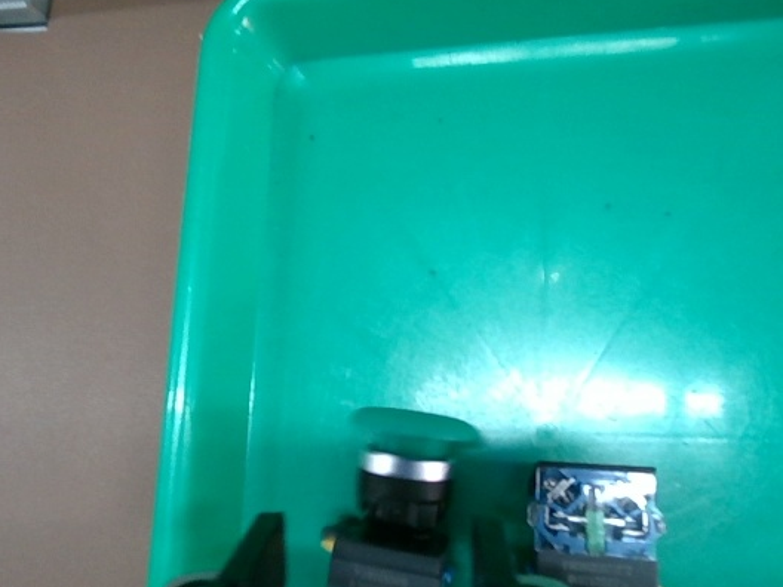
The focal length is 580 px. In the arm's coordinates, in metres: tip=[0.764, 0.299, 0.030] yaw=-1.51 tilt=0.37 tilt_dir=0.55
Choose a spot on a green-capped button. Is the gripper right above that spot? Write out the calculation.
Green-capped button: at (393, 513)
Going straight down, the gripper lands at: (381, 547)
Offset right in the image ≈ 0.004 m
Offset up in the image ≈ 0.010 m
Image right, in the arm's axes = (cos(yaw), sin(yaw)) = (cos(-1.51), sin(-1.51)) = (0.061, -0.998)
Image up, in the arm's axes = (-sin(yaw), cos(yaw)) = (0.998, 0.061)
Move = offset right * image right + offset up * image up = 0.004 * (0.061, -0.998) + 0.010 * (0.998, 0.061) = (0.010, -0.003) m
Goal = tip + move = (0.764, 0.299) + (0.010, -0.003) = (0.774, 0.296) m
Length of the move = sqrt(0.010^2 + (-0.003)^2) = 0.010 m
Lined up (within 0.02 m)? 0.010 < 0.02, so yes
